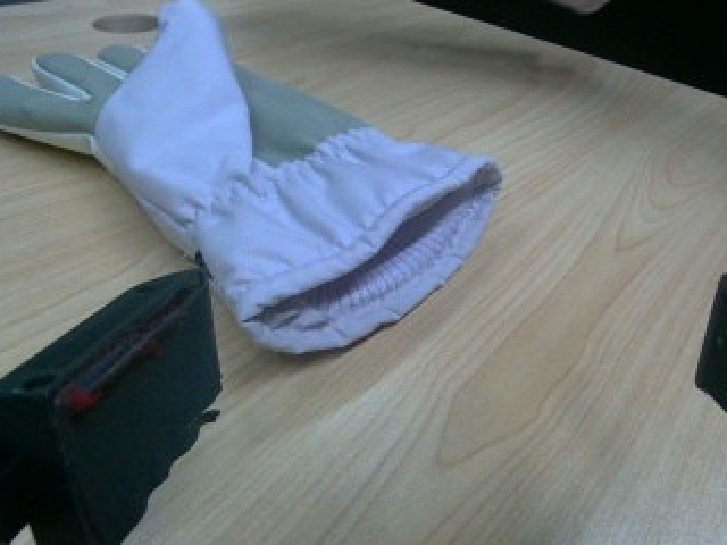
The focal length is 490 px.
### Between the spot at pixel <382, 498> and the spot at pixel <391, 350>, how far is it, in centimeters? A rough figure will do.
5 centimeters

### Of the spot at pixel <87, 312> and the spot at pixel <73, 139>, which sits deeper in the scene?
the spot at pixel <73, 139>

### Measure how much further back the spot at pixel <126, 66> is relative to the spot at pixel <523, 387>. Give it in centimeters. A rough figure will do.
12 centimeters

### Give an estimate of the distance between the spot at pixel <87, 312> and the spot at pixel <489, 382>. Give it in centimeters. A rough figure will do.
13 centimeters

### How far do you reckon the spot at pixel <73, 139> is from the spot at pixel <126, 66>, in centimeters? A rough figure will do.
7 centimeters

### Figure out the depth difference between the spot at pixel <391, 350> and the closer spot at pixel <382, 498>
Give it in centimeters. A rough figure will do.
4 centimeters

